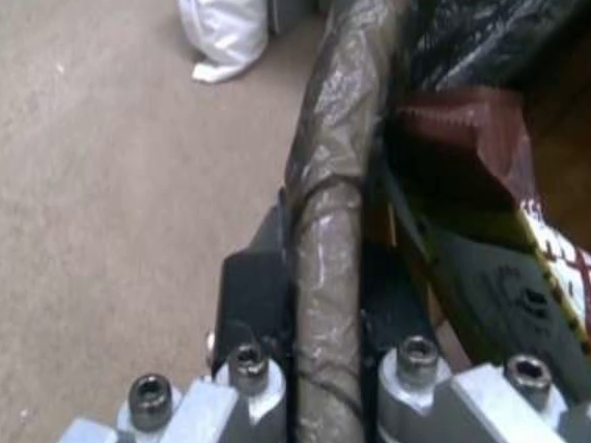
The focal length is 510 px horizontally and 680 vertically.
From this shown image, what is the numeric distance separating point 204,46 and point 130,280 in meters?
0.370

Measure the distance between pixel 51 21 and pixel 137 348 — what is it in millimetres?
647

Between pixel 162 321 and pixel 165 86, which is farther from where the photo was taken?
pixel 165 86

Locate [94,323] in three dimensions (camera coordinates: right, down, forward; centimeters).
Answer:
(-24.6, 9.4, 60.7)

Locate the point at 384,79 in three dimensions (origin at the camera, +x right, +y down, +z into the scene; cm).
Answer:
(2.2, -2.6, 12.7)

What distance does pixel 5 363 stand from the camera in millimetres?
571

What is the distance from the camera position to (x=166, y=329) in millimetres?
606

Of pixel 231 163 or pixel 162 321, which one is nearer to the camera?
pixel 162 321

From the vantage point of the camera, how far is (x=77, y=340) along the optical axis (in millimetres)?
593

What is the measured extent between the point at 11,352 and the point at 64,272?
0.101 m

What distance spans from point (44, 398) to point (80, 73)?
19.80 inches

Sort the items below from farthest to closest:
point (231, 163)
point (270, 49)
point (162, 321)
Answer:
point (270, 49) → point (231, 163) → point (162, 321)

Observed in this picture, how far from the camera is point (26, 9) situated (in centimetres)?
100.9

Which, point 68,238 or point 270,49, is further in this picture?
point 270,49

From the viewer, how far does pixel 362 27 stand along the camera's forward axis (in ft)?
0.422

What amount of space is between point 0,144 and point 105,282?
1.001ft

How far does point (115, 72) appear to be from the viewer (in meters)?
0.897

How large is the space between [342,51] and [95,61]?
35.11 inches

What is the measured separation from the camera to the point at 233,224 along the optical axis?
0.705 meters

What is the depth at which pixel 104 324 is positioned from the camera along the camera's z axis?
0.608 metres

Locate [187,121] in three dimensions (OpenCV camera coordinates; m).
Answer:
(-0.178, -0.122, 0.824)

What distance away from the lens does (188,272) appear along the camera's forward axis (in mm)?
656

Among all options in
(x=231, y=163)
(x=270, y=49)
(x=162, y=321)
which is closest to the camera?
(x=162, y=321)
